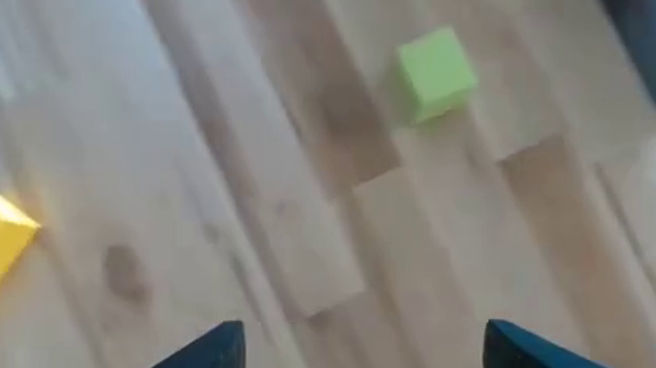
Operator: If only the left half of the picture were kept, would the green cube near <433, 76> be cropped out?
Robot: yes
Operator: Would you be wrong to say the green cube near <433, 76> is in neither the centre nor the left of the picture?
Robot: no
